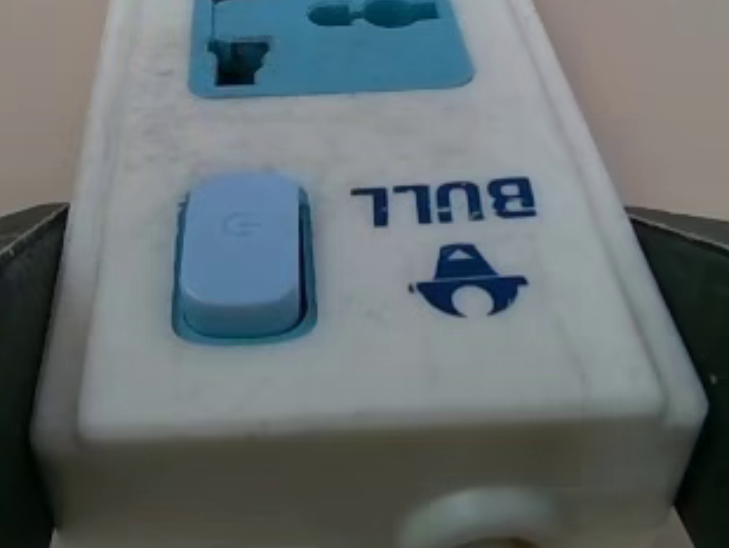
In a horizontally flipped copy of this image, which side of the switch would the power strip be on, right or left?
Left

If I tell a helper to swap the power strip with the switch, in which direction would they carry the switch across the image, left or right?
Right

